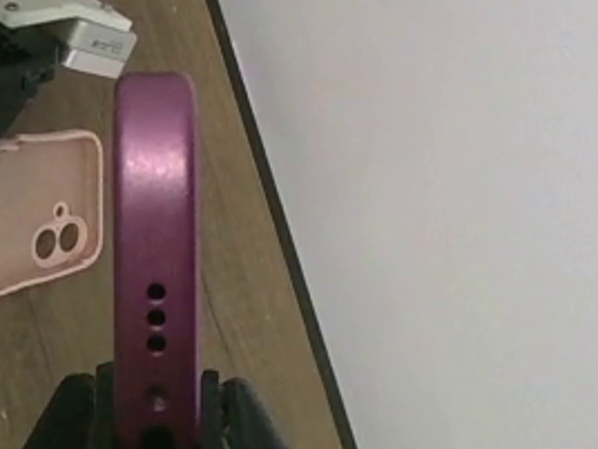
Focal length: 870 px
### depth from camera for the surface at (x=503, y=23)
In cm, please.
56.7 cm

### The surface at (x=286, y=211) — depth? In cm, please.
67.6 cm

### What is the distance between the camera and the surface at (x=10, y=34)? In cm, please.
33.5 cm

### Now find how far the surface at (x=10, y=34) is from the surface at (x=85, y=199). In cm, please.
16.8 cm

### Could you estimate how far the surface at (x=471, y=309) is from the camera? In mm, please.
606 mm

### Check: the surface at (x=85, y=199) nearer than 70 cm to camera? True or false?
True

